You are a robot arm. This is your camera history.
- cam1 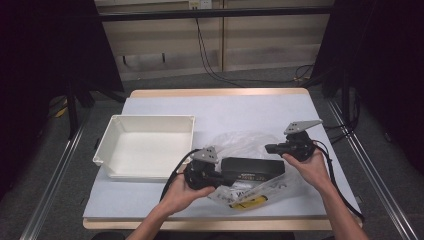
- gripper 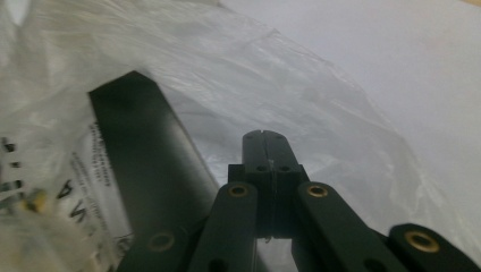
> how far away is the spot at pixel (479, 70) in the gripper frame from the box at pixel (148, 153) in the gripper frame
The distance separating the box at pixel (148, 153) in the gripper frame and the spot at pixel (479, 70) in the gripper frame is roughly 29.3 centimetres.
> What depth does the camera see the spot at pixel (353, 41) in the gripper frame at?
The depth of the spot at pixel (353, 41) in the gripper frame is 26.4 centimetres.
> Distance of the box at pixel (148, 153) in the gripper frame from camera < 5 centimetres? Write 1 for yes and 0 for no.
0
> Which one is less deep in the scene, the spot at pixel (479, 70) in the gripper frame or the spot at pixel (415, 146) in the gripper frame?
Between the spot at pixel (479, 70) in the gripper frame and the spot at pixel (415, 146) in the gripper frame, the one closer to the camera is the spot at pixel (415, 146) in the gripper frame.
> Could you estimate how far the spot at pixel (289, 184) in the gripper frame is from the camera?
The spot at pixel (289, 184) in the gripper frame is at a depth of 7.9 centimetres.
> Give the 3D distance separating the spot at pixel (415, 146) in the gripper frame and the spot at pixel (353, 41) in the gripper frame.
Measured in 3D, the distance from the spot at pixel (415, 146) in the gripper frame to the spot at pixel (353, 41) in the gripper frame is 13.3 centimetres.
